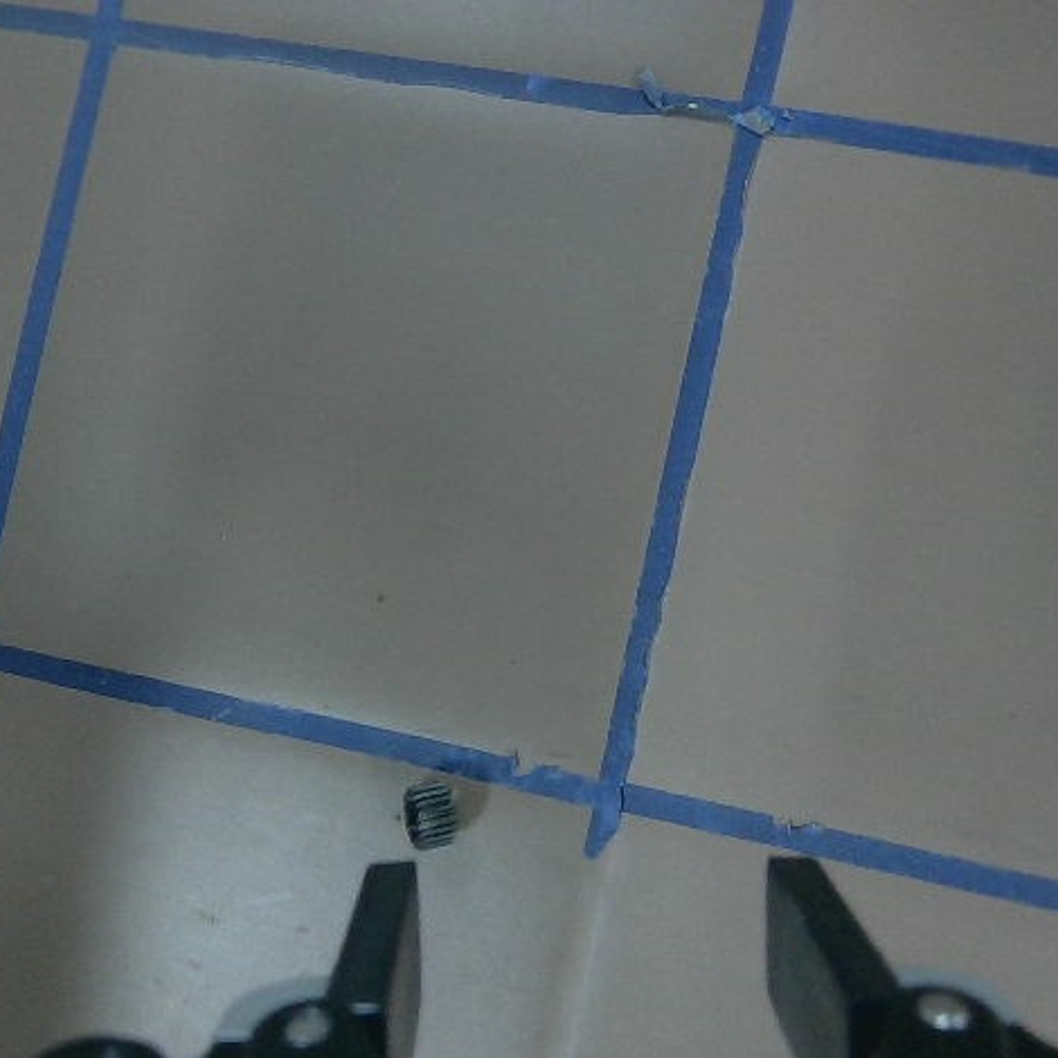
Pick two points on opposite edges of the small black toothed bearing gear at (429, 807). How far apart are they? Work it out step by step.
Real span ~ 2.3 cm
Endpoints: (426, 781), (434, 848)
Apparent span = sqrt((434 - 426)**2 + (848 - 781)**2) = 67 px
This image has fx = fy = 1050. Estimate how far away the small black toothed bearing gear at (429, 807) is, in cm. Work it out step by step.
Distance from the camera = focal length * real span / apparent span = 1050 * 2.3 / 67 = 36.0 cm
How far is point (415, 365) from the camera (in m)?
0.38
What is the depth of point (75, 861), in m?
0.38
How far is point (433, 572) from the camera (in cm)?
37.0
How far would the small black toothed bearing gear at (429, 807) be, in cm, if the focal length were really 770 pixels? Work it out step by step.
Distance from the camera = focal length * real span / apparent span = 770 * 2.3 / 67 = 26.4 cm
